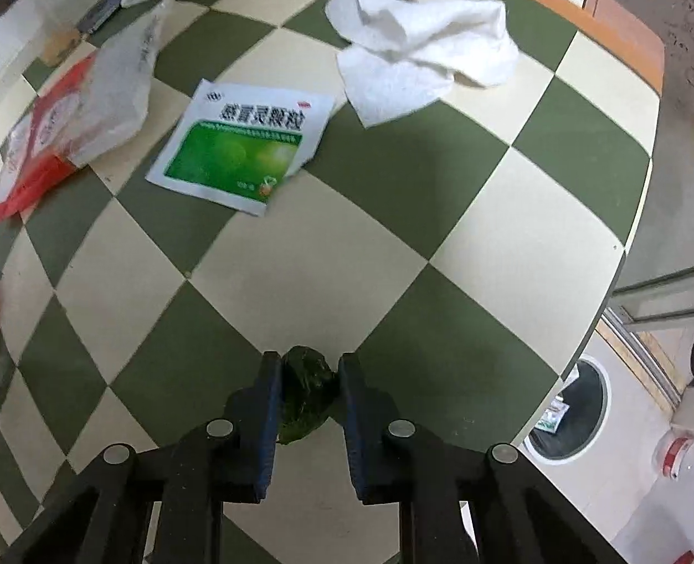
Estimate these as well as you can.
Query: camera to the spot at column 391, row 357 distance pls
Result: About 14.4 centimeters.
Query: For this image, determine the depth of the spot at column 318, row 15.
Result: Close to 17.8 centimeters.
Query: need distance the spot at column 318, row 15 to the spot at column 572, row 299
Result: It's about 22.3 centimeters.
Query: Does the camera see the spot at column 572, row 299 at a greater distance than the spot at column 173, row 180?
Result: no
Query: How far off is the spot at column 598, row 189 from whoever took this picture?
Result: Somewhere near 14.4 centimeters.
